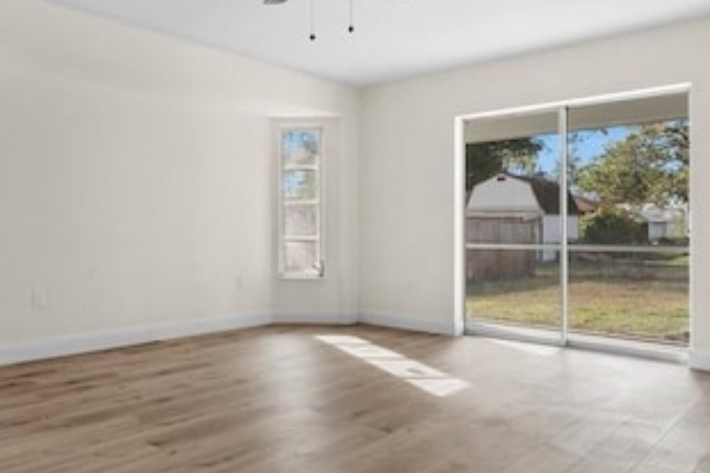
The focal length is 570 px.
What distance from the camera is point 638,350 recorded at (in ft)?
17.4

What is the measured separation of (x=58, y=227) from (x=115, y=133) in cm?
102

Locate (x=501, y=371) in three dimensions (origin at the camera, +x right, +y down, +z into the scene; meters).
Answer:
(1.04, 1.02, 4.55)

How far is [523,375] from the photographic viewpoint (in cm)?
443

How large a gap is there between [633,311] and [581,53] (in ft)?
8.07

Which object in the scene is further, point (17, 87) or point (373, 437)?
point (17, 87)

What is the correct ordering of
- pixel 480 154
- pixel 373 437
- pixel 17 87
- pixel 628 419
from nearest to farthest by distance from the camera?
pixel 373 437 → pixel 628 419 → pixel 17 87 → pixel 480 154

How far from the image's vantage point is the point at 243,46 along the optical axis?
505 cm

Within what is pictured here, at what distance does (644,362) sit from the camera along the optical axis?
16.5ft

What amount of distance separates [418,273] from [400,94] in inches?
78.1

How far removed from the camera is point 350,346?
5.37 meters

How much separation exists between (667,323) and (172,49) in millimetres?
5170

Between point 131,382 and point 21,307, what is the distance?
1329mm

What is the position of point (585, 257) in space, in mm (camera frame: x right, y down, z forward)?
(2032, 188, 5676)

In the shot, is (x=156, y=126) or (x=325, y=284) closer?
(x=156, y=126)

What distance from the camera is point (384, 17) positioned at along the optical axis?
176 inches

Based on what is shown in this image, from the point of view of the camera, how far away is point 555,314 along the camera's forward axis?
19.7ft

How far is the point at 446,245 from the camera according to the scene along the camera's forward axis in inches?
245

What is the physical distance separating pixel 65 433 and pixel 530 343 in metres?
4.27

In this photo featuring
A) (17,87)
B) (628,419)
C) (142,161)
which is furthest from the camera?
(142,161)

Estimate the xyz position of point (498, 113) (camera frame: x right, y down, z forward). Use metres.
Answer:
(1.34, -1.22, 5.95)

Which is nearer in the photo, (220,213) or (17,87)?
(17,87)

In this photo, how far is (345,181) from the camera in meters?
6.69
